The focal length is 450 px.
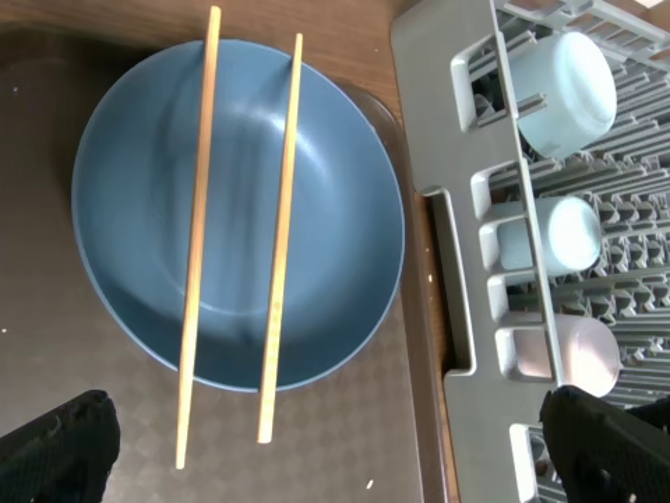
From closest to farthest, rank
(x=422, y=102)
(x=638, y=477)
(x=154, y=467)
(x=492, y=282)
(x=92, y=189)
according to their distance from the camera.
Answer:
(x=638, y=477), (x=92, y=189), (x=154, y=467), (x=492, y=282), (x=422, y=102)

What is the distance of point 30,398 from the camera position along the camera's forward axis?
0.220 meters

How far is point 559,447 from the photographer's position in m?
0.093

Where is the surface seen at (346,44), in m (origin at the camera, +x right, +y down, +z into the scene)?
(0.010, -0.173, 0.377)

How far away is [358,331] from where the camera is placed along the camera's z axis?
11.19 inches

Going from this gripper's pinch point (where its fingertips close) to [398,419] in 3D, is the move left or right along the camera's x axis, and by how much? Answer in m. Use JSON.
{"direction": "right", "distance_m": 0.051}

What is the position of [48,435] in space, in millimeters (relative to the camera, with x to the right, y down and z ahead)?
(-47, 30, 73)

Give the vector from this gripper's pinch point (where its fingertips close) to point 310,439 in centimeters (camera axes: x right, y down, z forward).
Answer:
(-1.4, 9.2, 20.8)

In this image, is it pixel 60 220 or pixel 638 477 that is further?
pixel 60 220

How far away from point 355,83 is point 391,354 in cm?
22.2

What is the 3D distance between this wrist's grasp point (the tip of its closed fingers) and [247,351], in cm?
18.8

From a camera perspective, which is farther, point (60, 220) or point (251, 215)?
point (251, 215)

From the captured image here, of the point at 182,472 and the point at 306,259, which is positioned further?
the point at 306,259

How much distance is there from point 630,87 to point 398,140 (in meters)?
0.377

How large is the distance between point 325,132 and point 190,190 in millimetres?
101

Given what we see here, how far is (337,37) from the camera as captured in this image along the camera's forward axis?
372 mm

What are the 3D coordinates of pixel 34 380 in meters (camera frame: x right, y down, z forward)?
(-0.151, 0.065, 0.223)

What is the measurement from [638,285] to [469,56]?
1.261 ft

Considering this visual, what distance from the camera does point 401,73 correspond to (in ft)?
1.305

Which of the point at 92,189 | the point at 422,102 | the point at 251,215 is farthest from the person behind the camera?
the point at 422,102

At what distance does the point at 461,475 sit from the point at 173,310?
27.1 centimetres

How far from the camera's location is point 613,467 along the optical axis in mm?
76

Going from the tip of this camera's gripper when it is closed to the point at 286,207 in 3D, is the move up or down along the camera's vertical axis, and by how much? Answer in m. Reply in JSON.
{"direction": "up", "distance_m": 0.059}

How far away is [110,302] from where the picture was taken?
20.5 centimetres

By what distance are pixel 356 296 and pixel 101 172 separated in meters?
0.170

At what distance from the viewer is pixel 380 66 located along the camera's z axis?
1.293 ft

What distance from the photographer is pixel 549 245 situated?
0.328m
